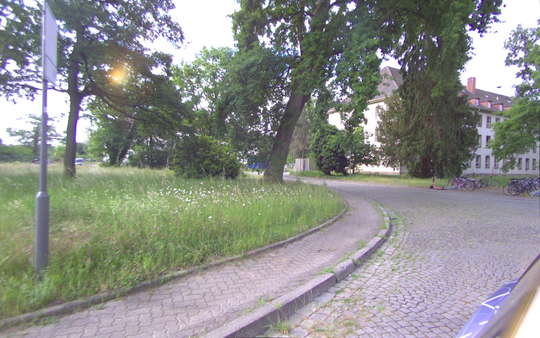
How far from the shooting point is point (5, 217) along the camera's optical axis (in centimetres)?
401

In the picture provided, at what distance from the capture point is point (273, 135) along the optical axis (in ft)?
54.0

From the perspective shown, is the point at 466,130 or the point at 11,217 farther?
the point at 466,130

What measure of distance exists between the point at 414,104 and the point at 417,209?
829 inches

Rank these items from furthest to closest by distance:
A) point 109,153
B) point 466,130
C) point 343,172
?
point 109,153
point 343,172
point 466,130

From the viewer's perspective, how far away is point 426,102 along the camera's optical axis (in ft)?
86.8

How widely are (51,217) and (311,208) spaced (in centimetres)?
586

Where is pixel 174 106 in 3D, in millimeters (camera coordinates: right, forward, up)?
(-5994, 18182, 3732)

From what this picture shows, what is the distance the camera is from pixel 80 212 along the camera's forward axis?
183 inches

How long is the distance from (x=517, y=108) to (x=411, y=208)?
107 feet

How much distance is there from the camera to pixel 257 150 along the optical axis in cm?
2051

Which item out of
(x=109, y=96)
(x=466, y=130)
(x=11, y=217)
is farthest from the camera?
(x=466, y=130)

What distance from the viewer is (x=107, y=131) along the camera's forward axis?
3870cm

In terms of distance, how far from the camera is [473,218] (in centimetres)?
861

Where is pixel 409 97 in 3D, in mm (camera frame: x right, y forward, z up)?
(14430, 28042, 6561)

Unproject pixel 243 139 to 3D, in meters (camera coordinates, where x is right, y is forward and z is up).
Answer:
(-1.58, 19.03, 1.74)

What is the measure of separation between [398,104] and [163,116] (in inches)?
973

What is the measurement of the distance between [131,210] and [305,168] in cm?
4144

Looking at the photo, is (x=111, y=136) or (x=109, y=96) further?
(x=111, y=136)

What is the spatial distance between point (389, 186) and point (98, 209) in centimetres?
2292

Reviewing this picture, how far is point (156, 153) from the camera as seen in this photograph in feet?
128

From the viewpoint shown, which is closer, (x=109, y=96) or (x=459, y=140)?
(x=109, y=96)

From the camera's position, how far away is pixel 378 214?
898 centimetres
